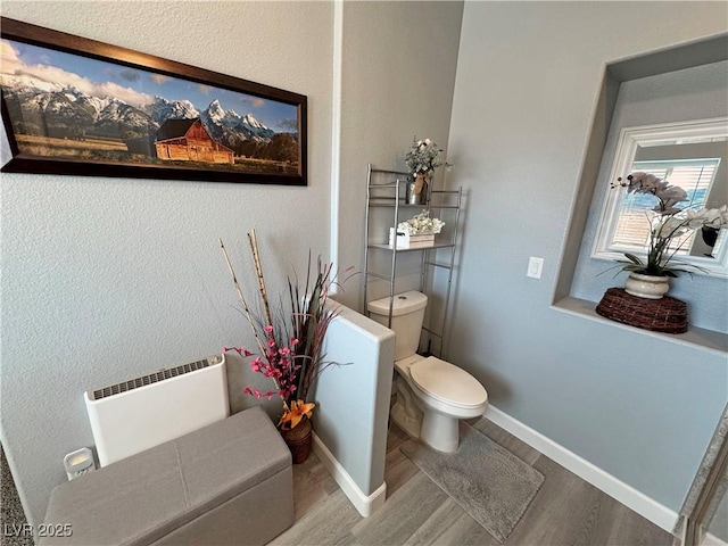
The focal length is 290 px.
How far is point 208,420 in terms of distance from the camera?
1.31 m

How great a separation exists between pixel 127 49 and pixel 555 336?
2.27 meters

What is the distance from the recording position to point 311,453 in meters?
1.66

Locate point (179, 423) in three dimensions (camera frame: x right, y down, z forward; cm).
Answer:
(-79, 64, 123)

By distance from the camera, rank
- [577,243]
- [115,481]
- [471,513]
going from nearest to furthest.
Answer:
[115,481] < [471,513] < [577,243]

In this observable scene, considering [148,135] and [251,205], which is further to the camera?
[251,205]

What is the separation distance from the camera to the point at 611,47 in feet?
4.34

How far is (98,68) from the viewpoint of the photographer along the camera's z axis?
92 centimetres

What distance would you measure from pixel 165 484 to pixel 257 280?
0.83 m

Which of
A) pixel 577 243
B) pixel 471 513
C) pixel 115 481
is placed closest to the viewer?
pixel 115 481

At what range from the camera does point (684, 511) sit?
51.5 inches

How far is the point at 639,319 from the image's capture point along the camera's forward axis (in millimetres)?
1366

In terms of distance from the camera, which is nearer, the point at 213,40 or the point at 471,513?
the point at 213,40

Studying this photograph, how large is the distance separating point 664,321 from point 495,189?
104 centimetres

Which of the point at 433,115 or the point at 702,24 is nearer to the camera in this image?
the point at 702,24

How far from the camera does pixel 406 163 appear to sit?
1698mm

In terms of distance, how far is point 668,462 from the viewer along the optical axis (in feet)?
4.38

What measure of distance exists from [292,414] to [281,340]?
1.24 feet

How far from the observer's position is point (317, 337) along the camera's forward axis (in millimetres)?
1435

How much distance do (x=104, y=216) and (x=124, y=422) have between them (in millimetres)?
779

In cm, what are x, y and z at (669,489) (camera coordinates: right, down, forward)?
(142, 101, 134)

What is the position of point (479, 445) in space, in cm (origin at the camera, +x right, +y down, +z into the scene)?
(71, 107, 178)

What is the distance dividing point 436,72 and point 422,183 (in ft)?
2.43
